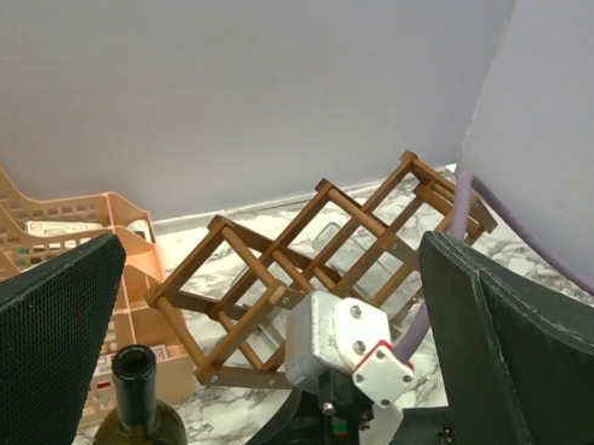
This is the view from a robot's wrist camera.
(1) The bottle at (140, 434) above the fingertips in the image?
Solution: No.
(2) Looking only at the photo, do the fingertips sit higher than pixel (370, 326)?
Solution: Yes.
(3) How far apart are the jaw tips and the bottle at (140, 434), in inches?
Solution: I estimate 12.2 in.
